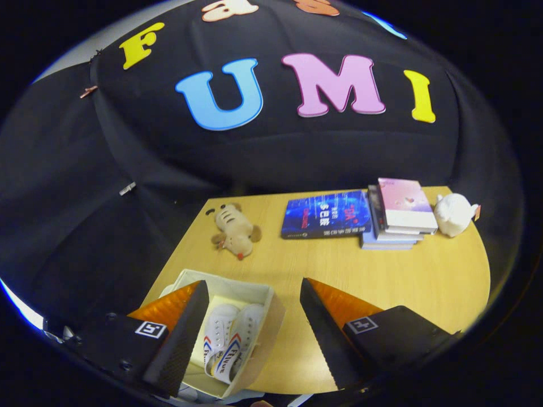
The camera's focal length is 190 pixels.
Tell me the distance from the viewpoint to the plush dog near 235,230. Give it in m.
Estimated at 0.556m.
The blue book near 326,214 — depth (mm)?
I'd say 547mm.
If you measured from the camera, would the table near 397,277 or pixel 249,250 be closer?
The nearer one is the table near 397,277.
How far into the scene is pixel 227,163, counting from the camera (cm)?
The camera is 78.0cm from pixel 227,163.
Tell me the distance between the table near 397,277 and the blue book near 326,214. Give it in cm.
My estimate is 30.1cm.
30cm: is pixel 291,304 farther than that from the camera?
yes
